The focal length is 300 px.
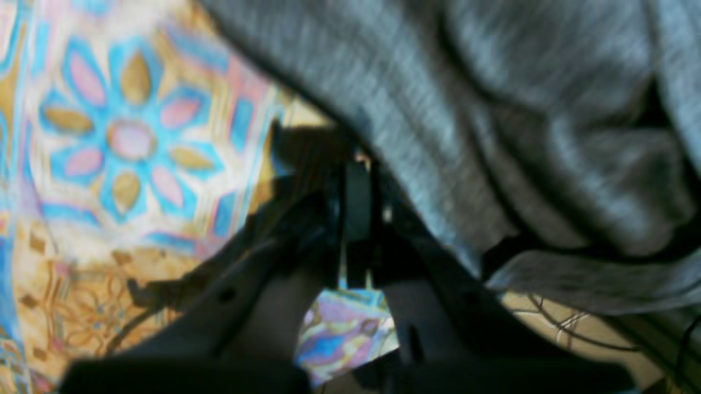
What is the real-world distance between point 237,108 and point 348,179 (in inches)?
2.29

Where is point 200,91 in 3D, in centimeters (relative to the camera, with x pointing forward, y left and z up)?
(11.3, 6.0, 4.2)

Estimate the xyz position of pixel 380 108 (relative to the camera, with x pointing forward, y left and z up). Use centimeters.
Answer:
(12.1, -1.0, 3.7)

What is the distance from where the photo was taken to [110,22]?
0.102 metres

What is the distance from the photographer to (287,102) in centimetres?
11.9

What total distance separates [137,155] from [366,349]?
5.62 inches

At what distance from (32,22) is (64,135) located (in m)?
0.039

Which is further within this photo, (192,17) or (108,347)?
(108,347)

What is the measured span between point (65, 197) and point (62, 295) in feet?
0.163

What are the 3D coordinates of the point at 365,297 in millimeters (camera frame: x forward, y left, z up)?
(151, -5, -50)

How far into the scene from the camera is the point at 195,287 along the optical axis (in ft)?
0.458

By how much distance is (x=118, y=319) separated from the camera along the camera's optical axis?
141mm

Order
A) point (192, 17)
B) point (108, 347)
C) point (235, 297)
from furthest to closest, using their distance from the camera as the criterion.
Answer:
point (108, 347), point (192, 17), point (235, 297)

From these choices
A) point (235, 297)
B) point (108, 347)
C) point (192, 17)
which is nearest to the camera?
point (235, 297)

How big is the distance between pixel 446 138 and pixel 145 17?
0.120 m

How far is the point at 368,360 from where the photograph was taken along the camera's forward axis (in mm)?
162

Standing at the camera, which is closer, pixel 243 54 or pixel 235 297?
pixel 235 297

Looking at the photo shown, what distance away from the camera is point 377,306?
15.3cm

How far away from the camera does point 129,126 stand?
0.376ft

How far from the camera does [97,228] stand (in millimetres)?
126

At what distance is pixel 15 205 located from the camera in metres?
0.119

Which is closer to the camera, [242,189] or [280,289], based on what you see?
[280,289]

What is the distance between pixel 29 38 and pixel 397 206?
5.51 inches
